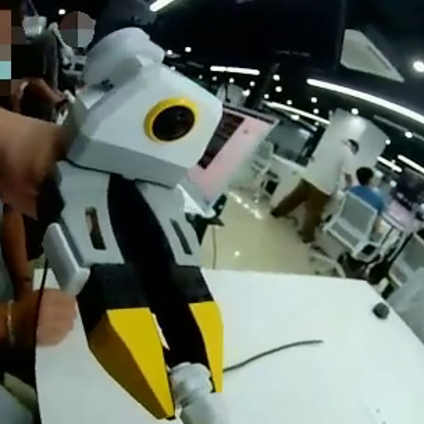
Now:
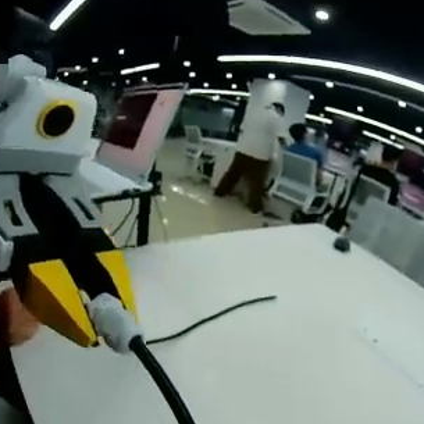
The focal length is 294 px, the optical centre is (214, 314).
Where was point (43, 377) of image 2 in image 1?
[63, 387]
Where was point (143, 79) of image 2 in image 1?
[231, 81]
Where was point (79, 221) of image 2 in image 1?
moved
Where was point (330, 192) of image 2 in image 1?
[382, 243]
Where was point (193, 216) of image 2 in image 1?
[245, 230]
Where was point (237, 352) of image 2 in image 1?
[253, 409]
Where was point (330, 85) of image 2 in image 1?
[408, 135]
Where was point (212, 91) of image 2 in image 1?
[293, 109]
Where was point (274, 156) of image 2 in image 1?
[337, 193]
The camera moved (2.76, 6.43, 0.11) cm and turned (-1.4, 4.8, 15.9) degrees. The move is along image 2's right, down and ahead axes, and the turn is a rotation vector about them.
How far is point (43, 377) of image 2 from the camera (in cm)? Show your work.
In image 1: (63, 387)
Lens distortion: too large to triangulate
Depth: about 33.8 cm
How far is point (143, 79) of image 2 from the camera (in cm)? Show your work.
In image 1: (231, 81)
Lens distortion: too large to triangulate
Depth: about 425.2 cm
